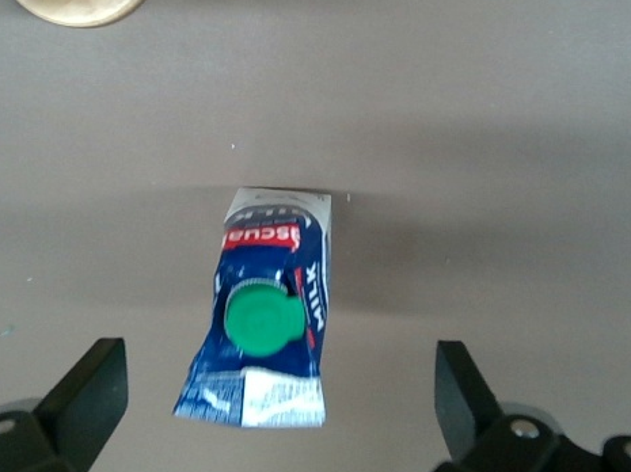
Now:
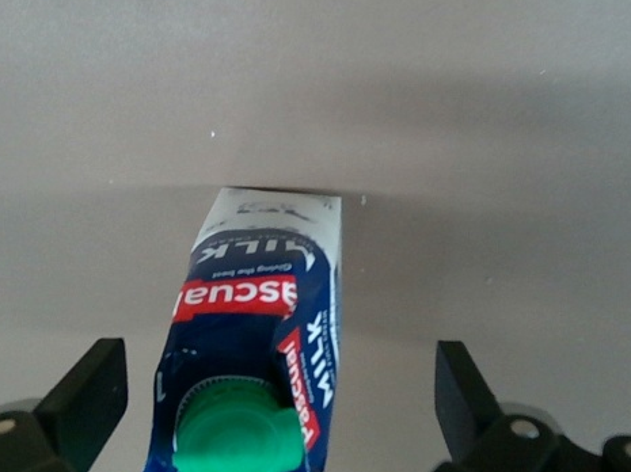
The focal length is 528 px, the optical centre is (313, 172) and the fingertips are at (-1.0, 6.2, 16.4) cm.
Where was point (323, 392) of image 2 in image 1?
[317, 320]
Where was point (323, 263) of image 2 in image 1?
[317, 229]
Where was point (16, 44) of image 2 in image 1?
[85, 77]
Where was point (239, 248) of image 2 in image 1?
[260, 214]
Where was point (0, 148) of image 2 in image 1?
[68, 157]
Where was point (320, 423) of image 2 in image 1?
[315, 340]
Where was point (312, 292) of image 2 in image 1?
[309, 242]
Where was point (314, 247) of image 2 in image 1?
[311, 217]
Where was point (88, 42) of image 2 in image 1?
[140, 76]
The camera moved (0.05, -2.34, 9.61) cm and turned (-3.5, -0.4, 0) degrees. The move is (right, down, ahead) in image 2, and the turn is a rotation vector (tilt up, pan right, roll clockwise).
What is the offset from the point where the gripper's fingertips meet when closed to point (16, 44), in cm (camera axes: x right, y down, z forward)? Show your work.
Match in image 1: (85, 77)
Lens distortion: small
Corrected for the turn = (85, 77) rotated by (3.5, 0.4, 0) degrees = (86, 44)
Shift in x = 86 - 16 = 70 px
Pixels from centre = 86 - 313 = -227 px
Depth = (focal length * move right - pixels from centre * move ahead) / shift = (528 * 0.05 - (-227) * 9.61) / 70 = (26.4 - (-2181.47)) / 70 = 2207.87 / 70 = 31.5 cm
Right of the camera: about -17.9 cm
Down from the camera: about -7.8 cm
Offset = (right, down, depth) - fingertips = (-17.9, -7.8, 31.5) - (-1.0, 6.2, 16.4) = (-16.9, -14.0, 15.1) cm
Between the fingers? no
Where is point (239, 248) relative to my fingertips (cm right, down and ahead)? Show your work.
Match in image 1: (260, 214)
Lens distortion: small
Corrected for the turn = (260, 214) rotated by (3.5, 0.4, 0) degrees = (264, 182)
Shift in y = 182 - 248 = -66 px
Pixels from centre = 182 - 172 = 10 px
Depth = (focal length * move down - pixels from centre * move ahead) / shift = (528 * (-2.34) - 10 * 9.61) / (-66) = (-1235.52 - 96.1) / (-66) = -1331.62 / (-66) = 20.2 cm
Right of the camera = (x - centre x) * depth / focal length = (239 - 313) * 20.2 / 528 = -2.8 cm
Down from the camera = (y - centre y) * depth / focal length = (248 - 172) * 20.2 / 528 = 2.9 cm
Offset = (right, down, depth) - fingertips = (-2.8, 2.9, 20.2) - (-1.0, 6.2, 16.4) = (-1.8, -3.3, 3.8) cm
Between the fingers? no
